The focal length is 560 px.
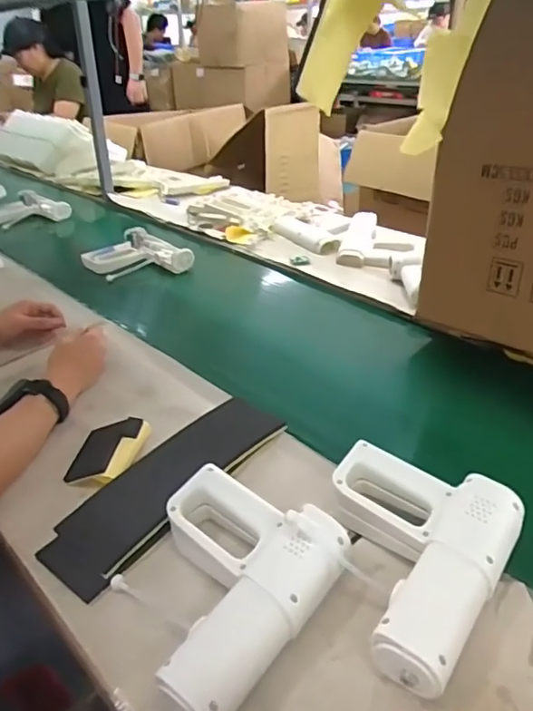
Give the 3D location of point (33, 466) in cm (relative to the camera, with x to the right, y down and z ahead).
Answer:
(-30.6, 14.6, 73.0)

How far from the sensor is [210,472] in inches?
24.37

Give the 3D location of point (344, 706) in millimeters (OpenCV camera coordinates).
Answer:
(64, 289, 459)

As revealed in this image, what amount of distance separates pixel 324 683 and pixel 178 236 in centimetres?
130.1

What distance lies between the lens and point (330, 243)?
4.486ft

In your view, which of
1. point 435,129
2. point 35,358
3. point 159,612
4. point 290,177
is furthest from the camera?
point 290,177

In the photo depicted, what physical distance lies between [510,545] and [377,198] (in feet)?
5.975

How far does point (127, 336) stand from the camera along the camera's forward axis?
91.9 cm

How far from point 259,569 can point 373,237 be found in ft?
3.278

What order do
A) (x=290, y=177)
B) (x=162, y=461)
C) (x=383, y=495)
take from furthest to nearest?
(x=290, y=177), (x=162, y=461), (x=383, y=495)

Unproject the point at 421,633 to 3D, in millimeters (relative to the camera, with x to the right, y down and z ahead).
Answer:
(126, 225, 450)

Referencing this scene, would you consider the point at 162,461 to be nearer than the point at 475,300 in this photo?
Yes

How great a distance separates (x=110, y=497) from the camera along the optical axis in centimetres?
67.0

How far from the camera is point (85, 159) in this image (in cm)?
234.6

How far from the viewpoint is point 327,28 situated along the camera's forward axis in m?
0.411

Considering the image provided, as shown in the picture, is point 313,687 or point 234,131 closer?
point 313,687

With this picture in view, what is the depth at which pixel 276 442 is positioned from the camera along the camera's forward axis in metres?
0.740

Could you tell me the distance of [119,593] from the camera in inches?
22.08

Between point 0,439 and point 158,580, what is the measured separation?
0.935 ft

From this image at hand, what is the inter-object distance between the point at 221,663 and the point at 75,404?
0.495m

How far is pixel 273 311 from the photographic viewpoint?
1292 millimetres

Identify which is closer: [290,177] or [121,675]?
[121,675]

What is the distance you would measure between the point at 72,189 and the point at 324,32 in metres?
2.155
